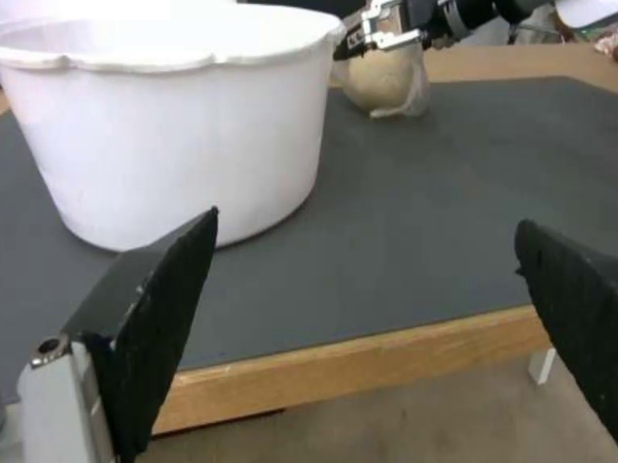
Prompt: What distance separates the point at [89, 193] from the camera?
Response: 0.242 m

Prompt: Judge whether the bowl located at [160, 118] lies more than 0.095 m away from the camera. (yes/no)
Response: yes

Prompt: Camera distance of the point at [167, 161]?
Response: 0.225 m

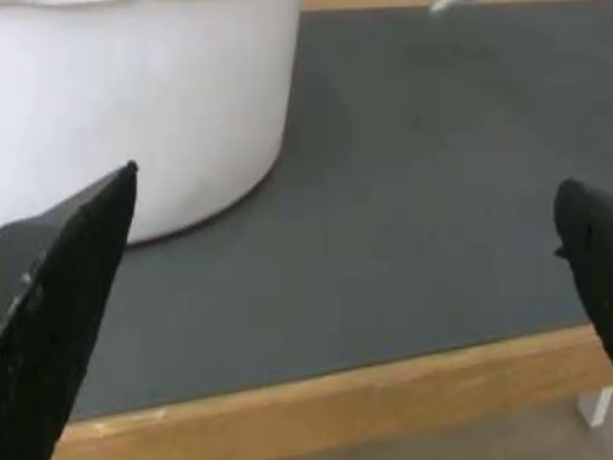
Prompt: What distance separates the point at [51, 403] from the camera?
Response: 0.095 m

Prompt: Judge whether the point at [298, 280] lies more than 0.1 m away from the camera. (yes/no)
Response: yes

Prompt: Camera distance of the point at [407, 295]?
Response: 0.234 m

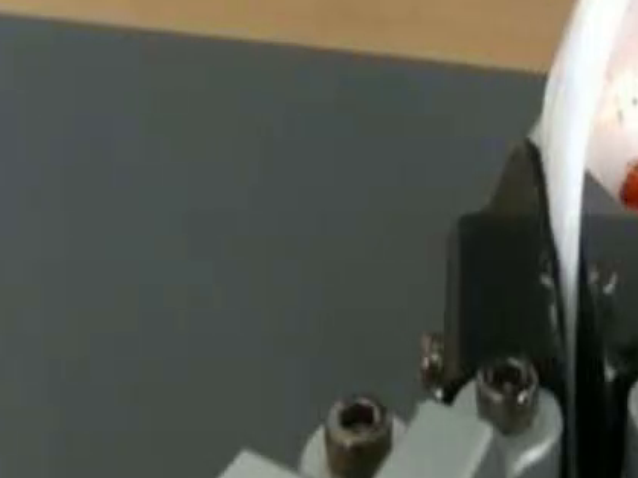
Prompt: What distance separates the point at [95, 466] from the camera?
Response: 0.348 m

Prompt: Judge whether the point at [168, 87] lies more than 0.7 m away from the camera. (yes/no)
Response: no

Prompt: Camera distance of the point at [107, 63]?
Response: 0.442 m

